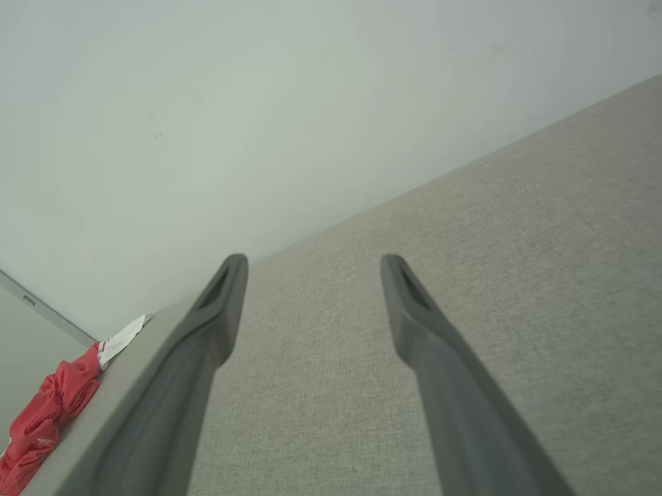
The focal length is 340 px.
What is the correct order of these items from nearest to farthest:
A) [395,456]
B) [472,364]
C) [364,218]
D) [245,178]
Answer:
[472,364] < [395,456] < [364,218] < [245,178]

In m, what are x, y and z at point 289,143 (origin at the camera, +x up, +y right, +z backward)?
(0.186, -0.073, -0.592)

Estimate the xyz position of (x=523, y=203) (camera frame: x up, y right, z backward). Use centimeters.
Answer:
(3.9, 16.9, -30.4)

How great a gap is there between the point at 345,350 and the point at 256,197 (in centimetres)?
45.0

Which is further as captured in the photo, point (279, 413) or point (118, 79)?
point (118, 79)

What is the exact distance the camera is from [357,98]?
0.540 m

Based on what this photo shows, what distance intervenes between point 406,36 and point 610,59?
0.958 feet

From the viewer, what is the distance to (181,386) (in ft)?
0.213

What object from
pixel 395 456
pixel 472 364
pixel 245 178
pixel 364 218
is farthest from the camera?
pixel 245 178

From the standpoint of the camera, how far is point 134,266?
2.638 feet

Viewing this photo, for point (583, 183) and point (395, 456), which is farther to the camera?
point (583, 183)

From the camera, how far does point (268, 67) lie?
1.717ft

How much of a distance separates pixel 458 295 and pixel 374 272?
9.3 centimetres

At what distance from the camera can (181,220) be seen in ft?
2.322

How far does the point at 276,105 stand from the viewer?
0.556m

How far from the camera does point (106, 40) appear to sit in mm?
514

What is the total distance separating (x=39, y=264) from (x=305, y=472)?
98.3cm

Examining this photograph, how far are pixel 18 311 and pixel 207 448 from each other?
3.141 ft

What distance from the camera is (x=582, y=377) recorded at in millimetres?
182

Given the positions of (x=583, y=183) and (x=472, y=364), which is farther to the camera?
(x=583, y=183)

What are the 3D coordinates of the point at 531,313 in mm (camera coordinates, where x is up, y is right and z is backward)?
(-42, 129, -223)

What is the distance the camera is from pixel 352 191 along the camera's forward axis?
636 mm
